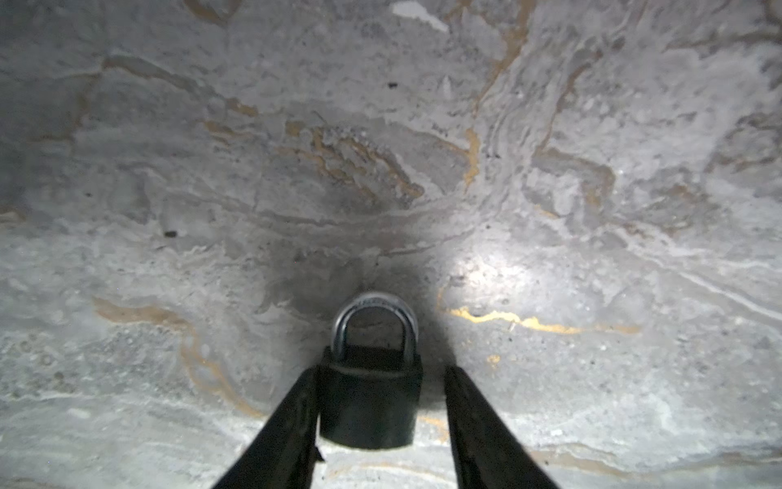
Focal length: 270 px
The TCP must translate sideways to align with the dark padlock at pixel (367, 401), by 0.4 cm to the left.
